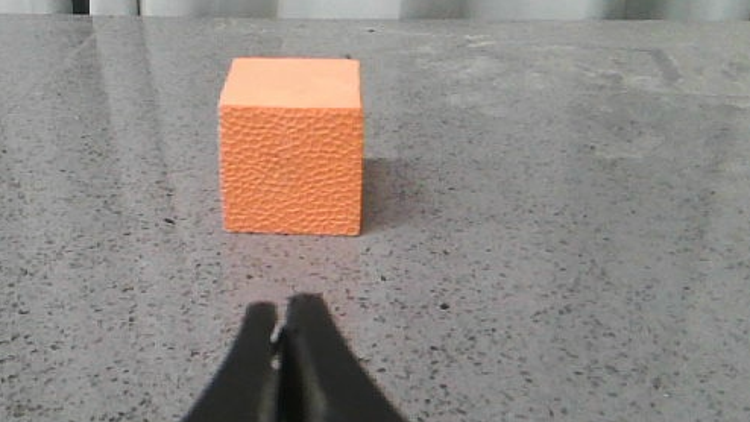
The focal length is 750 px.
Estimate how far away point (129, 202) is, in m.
0.349
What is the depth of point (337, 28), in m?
0.628
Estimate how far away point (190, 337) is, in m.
0.259
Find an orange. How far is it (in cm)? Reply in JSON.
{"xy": [290, 167], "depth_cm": 30.7}
